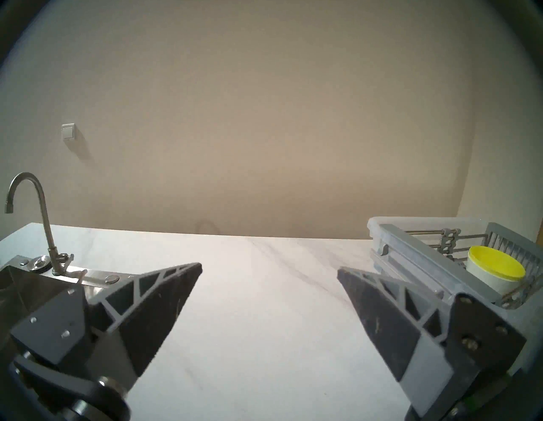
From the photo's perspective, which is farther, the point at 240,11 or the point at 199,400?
the point at 240,11

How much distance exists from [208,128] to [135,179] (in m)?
0.433

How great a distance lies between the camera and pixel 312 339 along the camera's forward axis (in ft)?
1.257

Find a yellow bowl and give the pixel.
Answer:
[496,264]

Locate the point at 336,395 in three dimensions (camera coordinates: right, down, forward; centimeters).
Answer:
(10.4, 29.2, 27.4)

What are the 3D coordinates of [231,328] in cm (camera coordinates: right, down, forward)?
(-7.7, 23.9, 39.7)

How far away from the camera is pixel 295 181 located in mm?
1010

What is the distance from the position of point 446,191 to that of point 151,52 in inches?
67.64

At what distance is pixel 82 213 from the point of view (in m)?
0.949

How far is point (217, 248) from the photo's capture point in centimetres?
69.6

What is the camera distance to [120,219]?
3.230 ft

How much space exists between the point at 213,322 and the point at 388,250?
0.362 metres

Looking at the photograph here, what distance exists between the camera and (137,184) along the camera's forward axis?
0.937m

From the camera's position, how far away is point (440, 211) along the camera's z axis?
1160mm

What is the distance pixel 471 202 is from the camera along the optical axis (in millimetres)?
1078

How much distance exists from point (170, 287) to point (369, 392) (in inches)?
15.07

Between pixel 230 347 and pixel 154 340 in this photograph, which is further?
pixel 230 347
